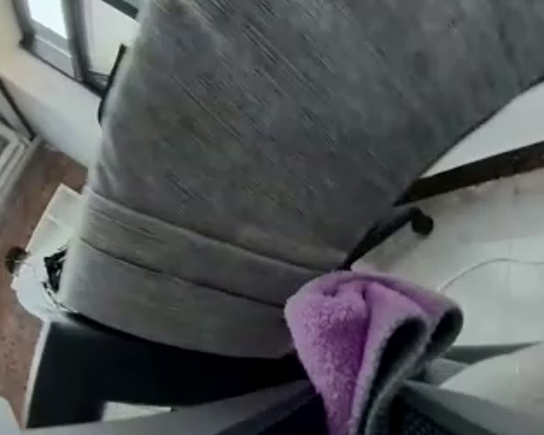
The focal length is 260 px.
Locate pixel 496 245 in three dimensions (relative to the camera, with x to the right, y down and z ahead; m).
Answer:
(0.563, 0.058, 0.498)

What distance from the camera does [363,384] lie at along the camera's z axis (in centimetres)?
7.6

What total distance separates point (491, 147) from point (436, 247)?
340mm

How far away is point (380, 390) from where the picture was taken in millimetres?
75

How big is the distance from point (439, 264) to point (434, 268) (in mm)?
19

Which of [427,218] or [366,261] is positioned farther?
[366,261]

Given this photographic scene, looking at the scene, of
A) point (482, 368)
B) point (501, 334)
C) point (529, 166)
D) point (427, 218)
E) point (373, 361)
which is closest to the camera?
point (373, 361)

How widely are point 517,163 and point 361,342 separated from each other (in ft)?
2.578

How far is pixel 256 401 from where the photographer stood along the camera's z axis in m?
0.080

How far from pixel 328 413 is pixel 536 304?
58.8 cm

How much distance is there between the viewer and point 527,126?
414 millimetres

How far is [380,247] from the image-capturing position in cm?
93.2

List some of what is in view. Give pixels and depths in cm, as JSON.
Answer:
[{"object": "folded purple cloth", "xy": [353, 337], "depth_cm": 8.5}]

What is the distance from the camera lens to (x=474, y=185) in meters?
0.668

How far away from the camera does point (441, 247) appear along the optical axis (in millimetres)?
665

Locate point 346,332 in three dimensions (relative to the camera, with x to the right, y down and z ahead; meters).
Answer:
(0.025, 0.042, 0.086)

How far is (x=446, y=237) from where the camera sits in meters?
0.669

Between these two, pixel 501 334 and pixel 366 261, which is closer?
pixel 501 334
